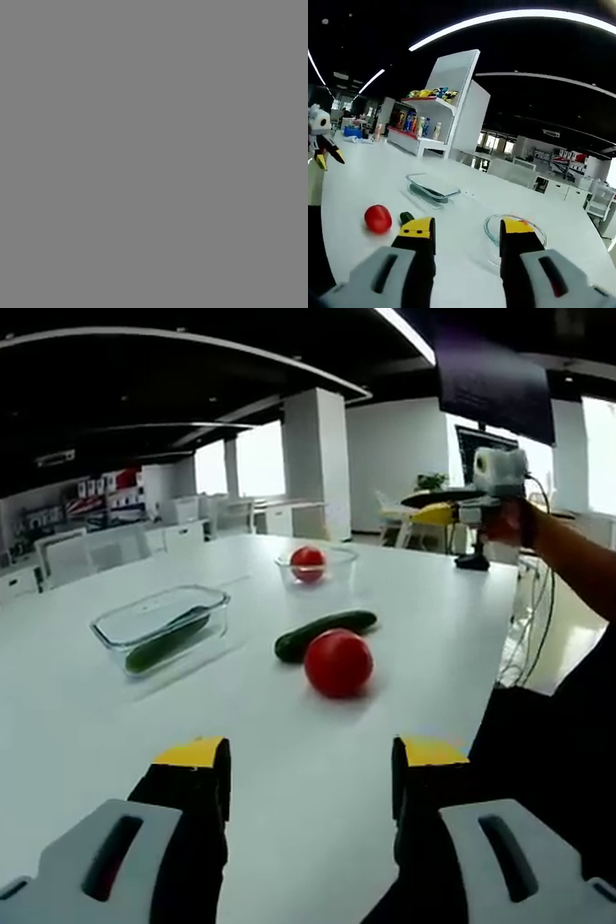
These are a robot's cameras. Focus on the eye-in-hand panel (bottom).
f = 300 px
1. Can I get the width of the red tomato @ (x=339, y=662), in inches?
2.7 inches.
2. In this picture, how far from the camera is the loose green cucumber @ (x=297, y=644), in inches?
14.1 inches.
